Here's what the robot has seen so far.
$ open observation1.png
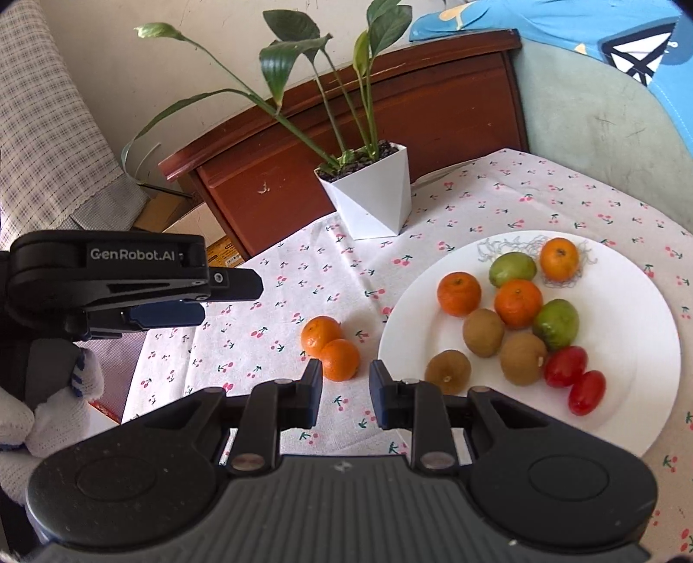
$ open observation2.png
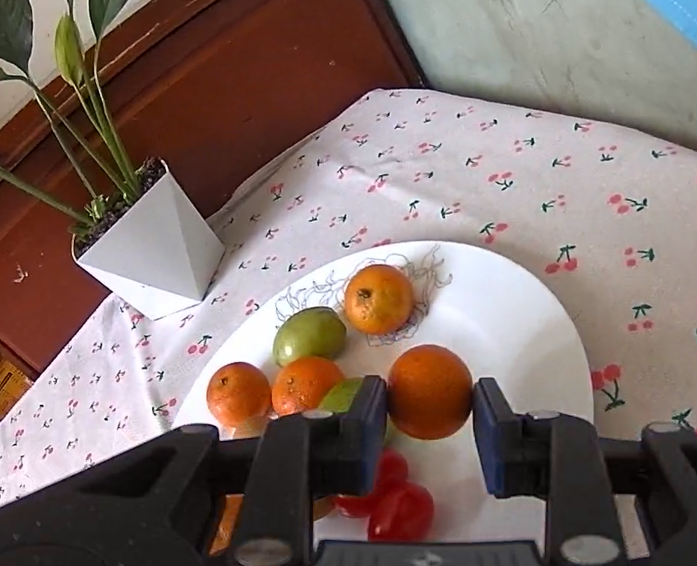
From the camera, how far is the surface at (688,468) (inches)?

roughly 2.6 inches

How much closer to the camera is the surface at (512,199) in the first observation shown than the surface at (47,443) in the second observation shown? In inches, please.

2.7 inches

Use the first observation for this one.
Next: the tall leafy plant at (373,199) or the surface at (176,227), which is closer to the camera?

the tall leafy plant at (373,199)

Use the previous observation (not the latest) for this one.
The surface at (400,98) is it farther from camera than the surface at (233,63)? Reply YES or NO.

NO

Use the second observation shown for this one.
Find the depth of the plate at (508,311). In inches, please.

roughly 8.6 inches

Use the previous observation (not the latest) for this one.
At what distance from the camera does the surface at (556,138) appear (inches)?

roughly 13.4 inches

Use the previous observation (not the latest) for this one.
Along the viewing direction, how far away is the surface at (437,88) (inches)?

roughly 13.2 inches

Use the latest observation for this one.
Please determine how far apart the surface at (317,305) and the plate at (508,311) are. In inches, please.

roughly 4.2 inches

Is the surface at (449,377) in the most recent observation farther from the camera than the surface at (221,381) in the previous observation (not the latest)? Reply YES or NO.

NO

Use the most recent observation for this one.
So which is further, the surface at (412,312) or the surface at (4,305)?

the surface at (4,305)

